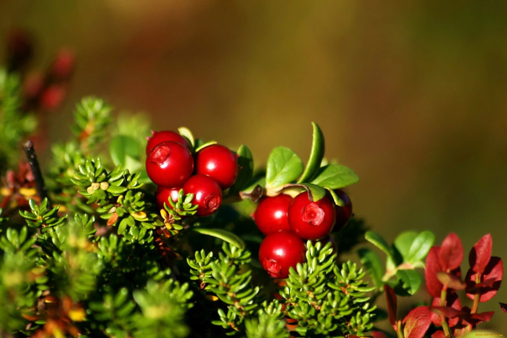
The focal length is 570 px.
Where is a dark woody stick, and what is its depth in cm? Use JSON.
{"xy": [36, 171], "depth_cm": 10.0}
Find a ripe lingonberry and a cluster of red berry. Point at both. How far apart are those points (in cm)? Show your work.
Ripe lingonberry: at (281, 253), depth ≈ 9.4 cm
Cluster of red berry: at (296, 228), depth ≈ 9.5 cm
Offset across the image ≈ 0.5 cm
Depth offset = 9.5 - 9.4 = 0.1 cm
Distance = √(offset across the image² + depth offset²) = √(0.5² + 0.1²) = 0.5 cm
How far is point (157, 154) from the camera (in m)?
0.093
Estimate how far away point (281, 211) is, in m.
0.099
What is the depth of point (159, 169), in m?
0.092
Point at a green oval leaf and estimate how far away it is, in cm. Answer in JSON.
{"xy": [314, 155], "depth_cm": 9.9}
